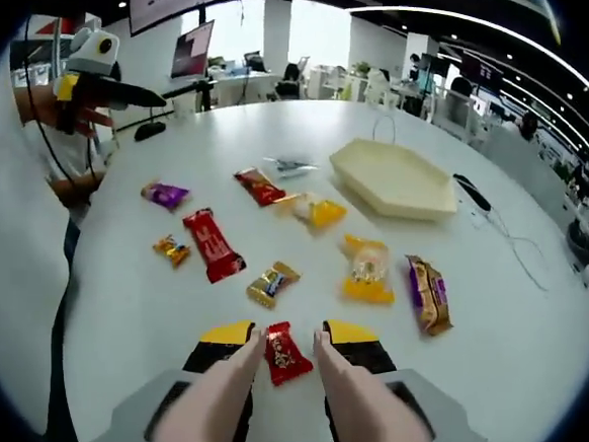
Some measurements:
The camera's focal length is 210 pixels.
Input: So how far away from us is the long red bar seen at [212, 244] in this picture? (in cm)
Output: About 19.3 cm.
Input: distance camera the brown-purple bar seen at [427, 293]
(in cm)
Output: About 15.8 cm.
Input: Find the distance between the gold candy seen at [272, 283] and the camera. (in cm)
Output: About 17.1 cm.
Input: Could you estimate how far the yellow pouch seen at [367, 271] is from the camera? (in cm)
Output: About 17.4 cm.
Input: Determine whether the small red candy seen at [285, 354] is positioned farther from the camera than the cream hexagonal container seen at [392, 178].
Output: No.
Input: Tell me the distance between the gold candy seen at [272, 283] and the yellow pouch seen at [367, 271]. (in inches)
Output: About 3.2 in.
